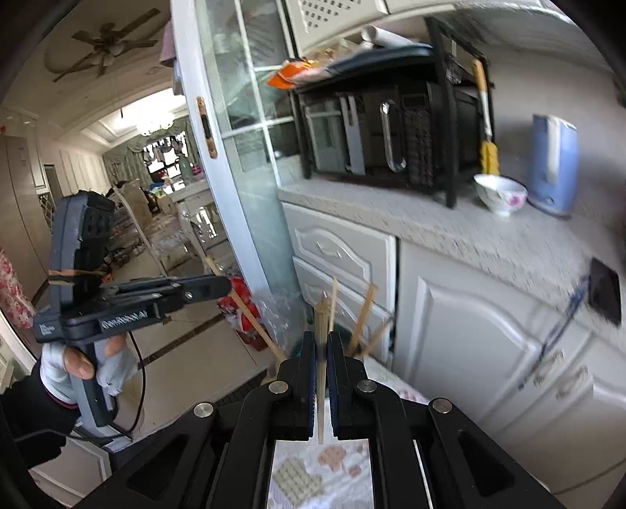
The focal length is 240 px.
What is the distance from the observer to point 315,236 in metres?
0.717

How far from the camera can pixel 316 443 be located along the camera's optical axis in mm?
359

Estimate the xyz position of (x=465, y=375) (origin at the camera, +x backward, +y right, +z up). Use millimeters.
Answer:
(-480, 369, -240)

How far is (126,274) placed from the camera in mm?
2440

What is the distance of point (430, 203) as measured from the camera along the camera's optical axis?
1.537ft

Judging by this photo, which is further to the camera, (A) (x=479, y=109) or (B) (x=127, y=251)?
(B) (x=127, y=251)

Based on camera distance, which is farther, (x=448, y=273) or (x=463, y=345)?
(x=463, y=345)

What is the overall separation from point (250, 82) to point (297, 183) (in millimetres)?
411

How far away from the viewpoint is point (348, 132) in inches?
21.62

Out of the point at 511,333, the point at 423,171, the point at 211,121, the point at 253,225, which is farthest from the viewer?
the point at 253,225

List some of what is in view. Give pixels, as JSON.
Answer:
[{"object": "glass door", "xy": [235, 157]}, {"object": "slanted chopstick", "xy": [254, 325]}]

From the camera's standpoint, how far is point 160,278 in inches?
7.68

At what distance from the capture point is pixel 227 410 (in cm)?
7.0

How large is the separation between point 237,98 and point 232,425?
850 mm

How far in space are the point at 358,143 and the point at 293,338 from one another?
0.635 meters

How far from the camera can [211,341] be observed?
1324mm

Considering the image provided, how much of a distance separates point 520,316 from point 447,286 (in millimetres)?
166

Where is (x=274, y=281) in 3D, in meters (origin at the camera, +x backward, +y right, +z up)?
(-0.970, -0.169, -0.013)
